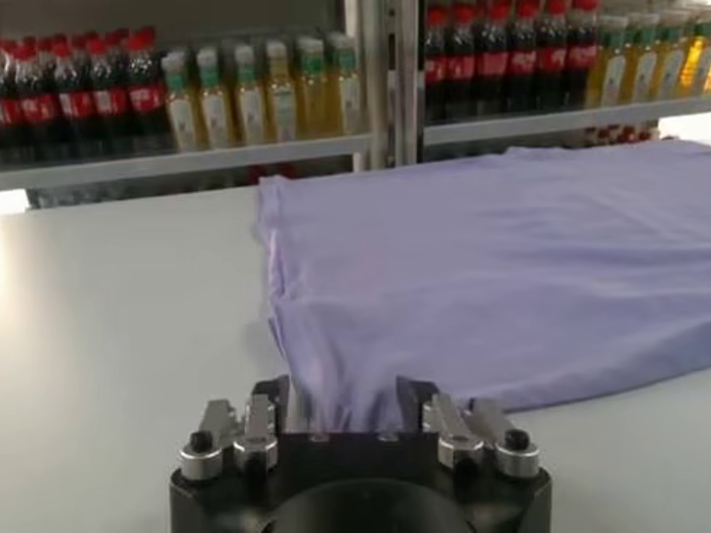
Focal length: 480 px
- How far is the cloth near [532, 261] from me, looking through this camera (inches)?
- ~14.2 in
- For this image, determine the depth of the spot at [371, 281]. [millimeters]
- ~342 mm
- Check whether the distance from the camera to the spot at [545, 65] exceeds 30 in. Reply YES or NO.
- YES
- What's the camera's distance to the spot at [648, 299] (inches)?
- ~12.1 in
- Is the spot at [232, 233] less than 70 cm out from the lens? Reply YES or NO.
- YES
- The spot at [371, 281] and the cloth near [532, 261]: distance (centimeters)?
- ~12.0 cm
